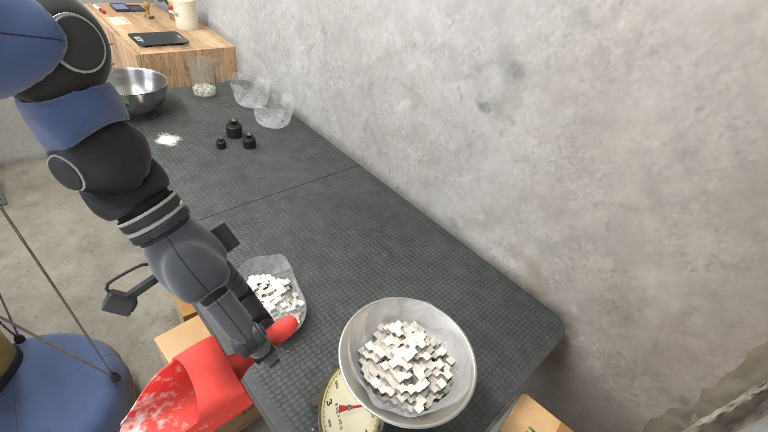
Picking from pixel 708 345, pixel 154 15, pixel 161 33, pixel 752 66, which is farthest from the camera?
pixel 154 15

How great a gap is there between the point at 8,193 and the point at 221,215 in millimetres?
1810

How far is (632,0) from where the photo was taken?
27.74 inches

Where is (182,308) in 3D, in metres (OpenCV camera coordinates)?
(-0.749, 0.344, 1.417)

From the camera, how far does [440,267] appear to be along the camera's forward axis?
1120mm

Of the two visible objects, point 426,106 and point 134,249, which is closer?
point 426,106

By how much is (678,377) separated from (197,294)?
1043 millimetres

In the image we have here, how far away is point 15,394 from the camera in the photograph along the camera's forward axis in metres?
1.170

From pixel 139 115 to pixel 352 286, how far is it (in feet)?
3.664

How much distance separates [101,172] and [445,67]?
913mm

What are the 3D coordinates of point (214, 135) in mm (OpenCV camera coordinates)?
(-653, -310, 1469)

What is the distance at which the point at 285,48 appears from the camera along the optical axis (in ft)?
5.211

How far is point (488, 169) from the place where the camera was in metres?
1.062

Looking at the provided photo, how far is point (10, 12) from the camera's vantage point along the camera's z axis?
244mm

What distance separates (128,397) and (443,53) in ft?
4.906

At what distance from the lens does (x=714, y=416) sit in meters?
0.841

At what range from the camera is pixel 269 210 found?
1190mm

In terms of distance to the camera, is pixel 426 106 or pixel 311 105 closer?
pixel 426 106

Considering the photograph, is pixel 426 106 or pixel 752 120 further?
pixel 426 106

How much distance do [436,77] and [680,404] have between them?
1.018 meters

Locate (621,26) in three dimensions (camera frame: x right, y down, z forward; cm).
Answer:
(45.5, -36.3, 73.0)

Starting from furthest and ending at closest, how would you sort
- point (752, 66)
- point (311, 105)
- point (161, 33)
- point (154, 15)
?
point (154, 15), point (161, 33), point (311, 105), point (752, 66)

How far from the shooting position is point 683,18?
2.172 feet
